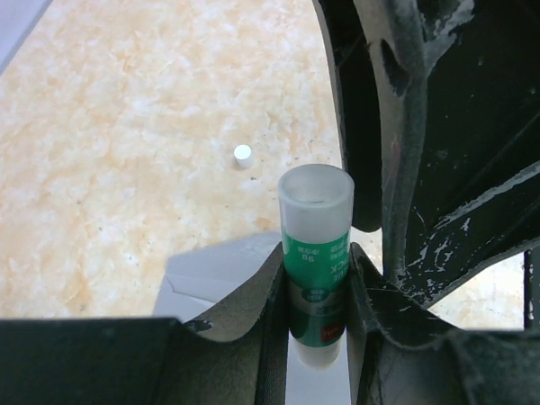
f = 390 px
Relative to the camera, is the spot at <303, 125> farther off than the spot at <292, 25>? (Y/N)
N
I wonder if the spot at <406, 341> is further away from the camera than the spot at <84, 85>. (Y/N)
N
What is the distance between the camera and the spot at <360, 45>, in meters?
0.105 m
